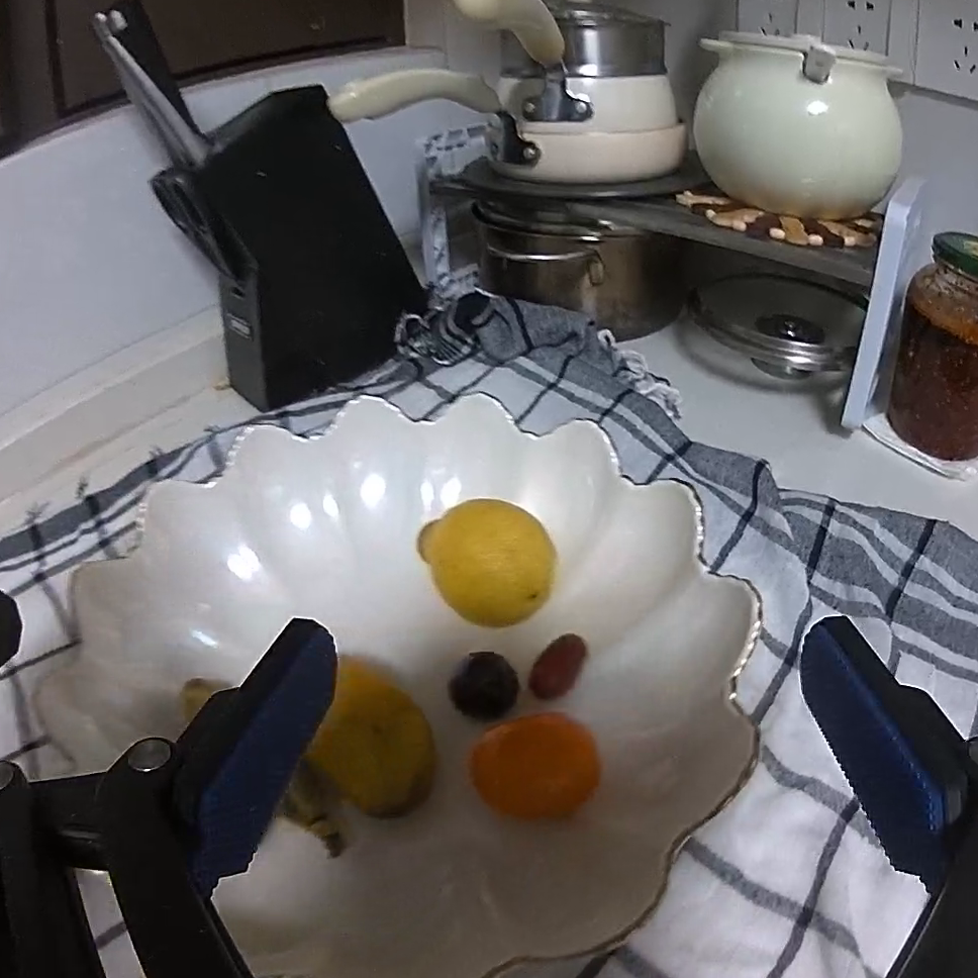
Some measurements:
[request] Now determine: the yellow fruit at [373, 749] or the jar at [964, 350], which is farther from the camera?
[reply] jar
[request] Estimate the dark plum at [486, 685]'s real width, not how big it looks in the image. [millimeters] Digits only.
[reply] 27
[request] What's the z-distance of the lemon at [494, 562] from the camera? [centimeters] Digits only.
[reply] 25.7
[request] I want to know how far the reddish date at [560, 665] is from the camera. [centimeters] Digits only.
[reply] 25.0
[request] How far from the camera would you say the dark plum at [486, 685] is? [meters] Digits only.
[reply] 0.236
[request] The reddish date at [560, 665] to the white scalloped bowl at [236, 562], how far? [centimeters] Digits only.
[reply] 17.4
